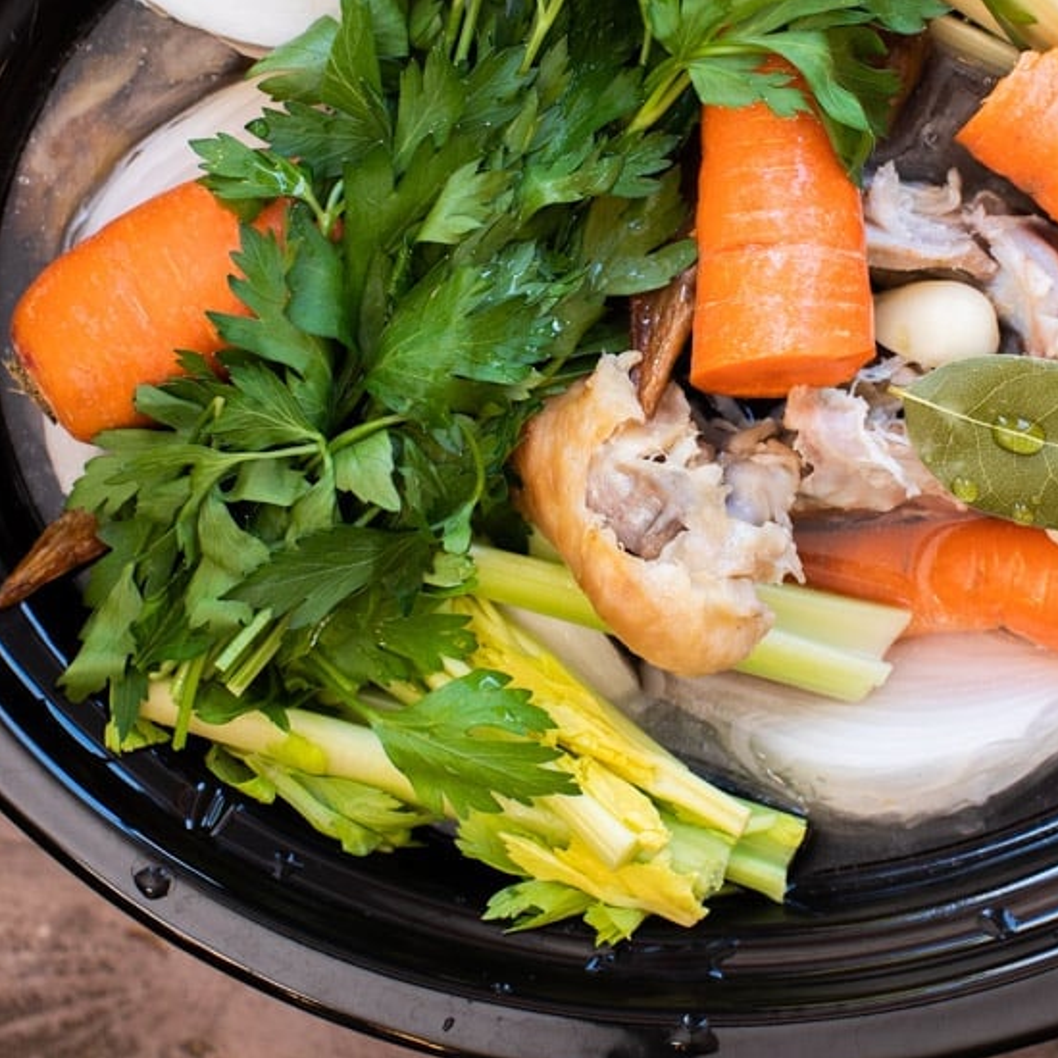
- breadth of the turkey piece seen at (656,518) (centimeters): 4.3
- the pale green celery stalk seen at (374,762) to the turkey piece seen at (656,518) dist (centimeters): 7.3
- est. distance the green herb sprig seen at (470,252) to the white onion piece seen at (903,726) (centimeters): 13.2
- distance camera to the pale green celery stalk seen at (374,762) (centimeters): 39.8
